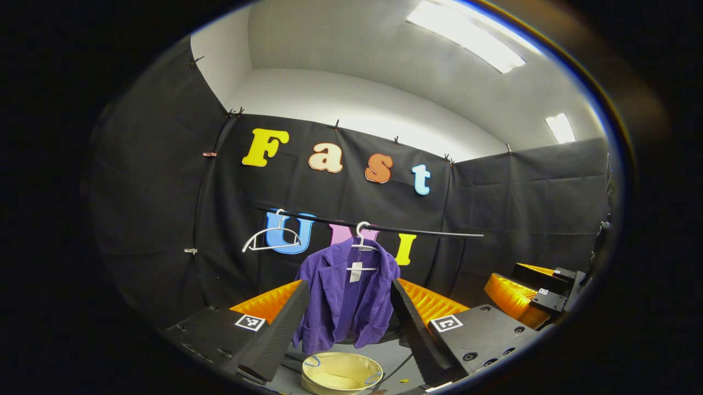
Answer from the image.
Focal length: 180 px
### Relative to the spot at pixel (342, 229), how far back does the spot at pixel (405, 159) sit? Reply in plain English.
18 cm more distance.

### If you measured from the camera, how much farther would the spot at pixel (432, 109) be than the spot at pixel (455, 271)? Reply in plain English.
Roughly 61 cm farther from the camera.

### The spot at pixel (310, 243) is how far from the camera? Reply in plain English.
It's roughly 107 cm from the lens.

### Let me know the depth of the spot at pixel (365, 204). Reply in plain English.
Depth: 120 cm.

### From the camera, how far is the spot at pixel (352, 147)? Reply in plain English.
Depth: 123 cm.

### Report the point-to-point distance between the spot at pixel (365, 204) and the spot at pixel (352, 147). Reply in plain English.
Just about 48 cm.

